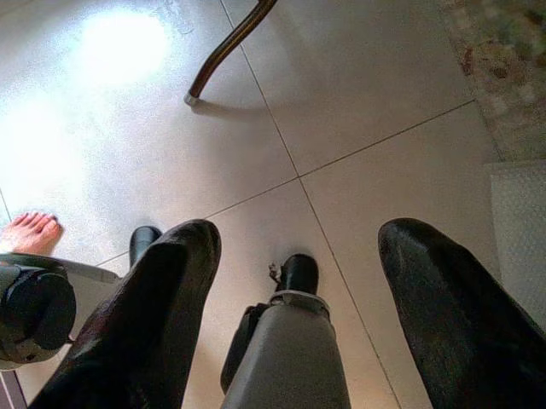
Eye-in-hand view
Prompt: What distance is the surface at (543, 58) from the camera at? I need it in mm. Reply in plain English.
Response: The depth at the surface at (543, 58) is 600 millimetres.

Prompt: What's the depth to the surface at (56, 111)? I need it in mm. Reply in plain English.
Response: The distance from the camera to the surface at (56, 111) is 687 millimetres.

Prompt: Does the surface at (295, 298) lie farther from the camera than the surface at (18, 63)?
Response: No

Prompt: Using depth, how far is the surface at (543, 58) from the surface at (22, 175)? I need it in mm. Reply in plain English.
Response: A straight line from the surface at (543, 58) to the surface at (22, 175) would be 1006 millimetres long.

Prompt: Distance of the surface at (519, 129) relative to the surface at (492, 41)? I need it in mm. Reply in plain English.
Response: The vector from the surface at (492, 41) to the surface at (519, 129) has a length of 164 millimetres.

